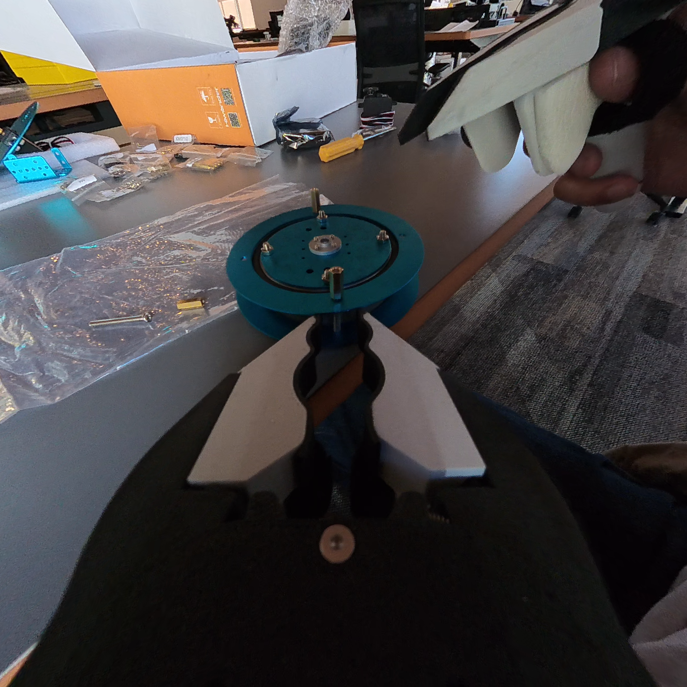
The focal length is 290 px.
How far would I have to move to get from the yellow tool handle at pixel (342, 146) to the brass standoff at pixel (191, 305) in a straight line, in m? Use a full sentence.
The distance separating the yellow tool handle at pixel (342, 146) and the brass standoff at pixel (191, 305) is roughly 0.297 metres.
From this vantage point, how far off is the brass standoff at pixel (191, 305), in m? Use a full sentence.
The camera sees the brass standoff at pixel (191, 305) at a depth of 0.185 metres.
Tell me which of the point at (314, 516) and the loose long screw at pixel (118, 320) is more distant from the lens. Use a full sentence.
Given the point at (314, 516) and the loose long screw at pixel (118, 320), the farther one from the lens is the loose long screw at pixel (118, 320).
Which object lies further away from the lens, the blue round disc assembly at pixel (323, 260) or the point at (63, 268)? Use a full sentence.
Given the blue round disc assembly at pixel (323, 260) and the point at (63, 268), the farther one from the lens is the point at (63, 268).
